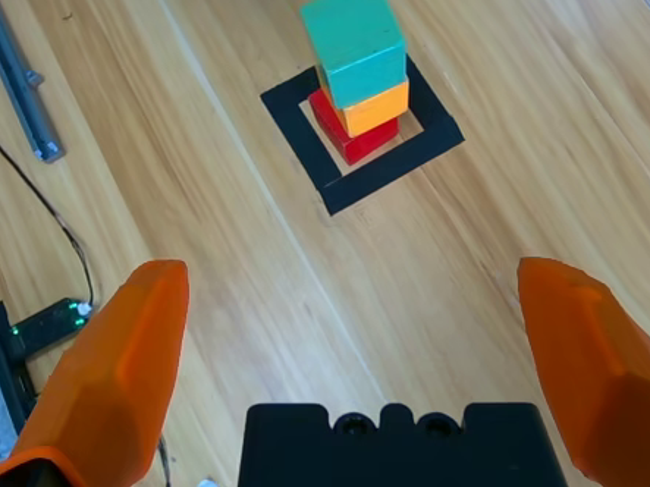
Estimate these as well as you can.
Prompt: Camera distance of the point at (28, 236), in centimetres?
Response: The distance between the lens and the point at (28, 236) is 40.6 cm.

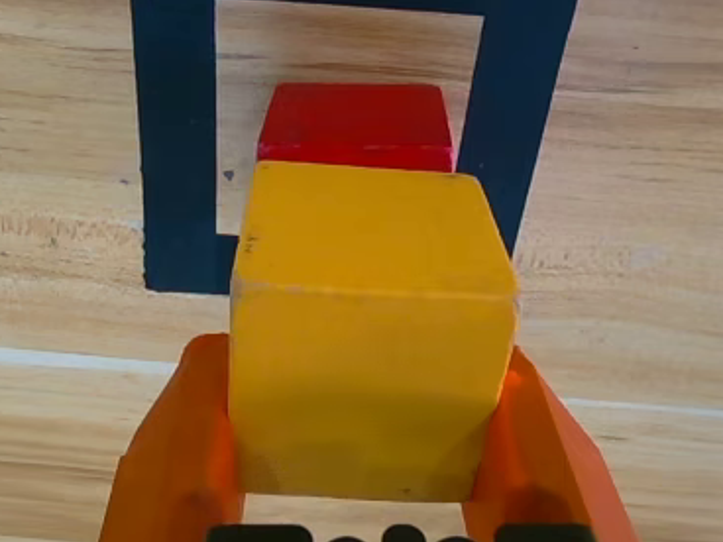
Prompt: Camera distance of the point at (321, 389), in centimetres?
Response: The distance between the lens and the point at (321, 389) is 11.7 cm.

